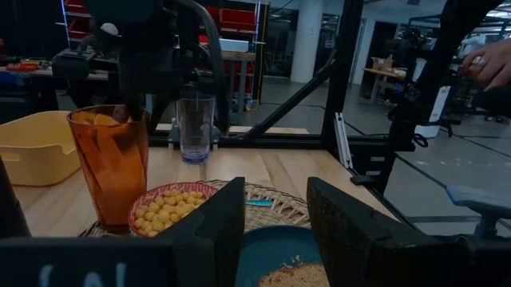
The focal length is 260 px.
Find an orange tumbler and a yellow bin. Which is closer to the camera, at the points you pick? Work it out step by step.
Orange tumbler: at (110, 136), depth ≈ 29.6 cm
Yellow bin: at (37, 150), depth ≈ 40.2 cm
Compare the depths: 29.6 < 40.2
Closer: orange tumbler
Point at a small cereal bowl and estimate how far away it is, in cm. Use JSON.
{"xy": [169, 202], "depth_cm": 33.5}
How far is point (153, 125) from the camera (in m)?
0.351
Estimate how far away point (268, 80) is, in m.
5.147
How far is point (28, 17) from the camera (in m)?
3.103
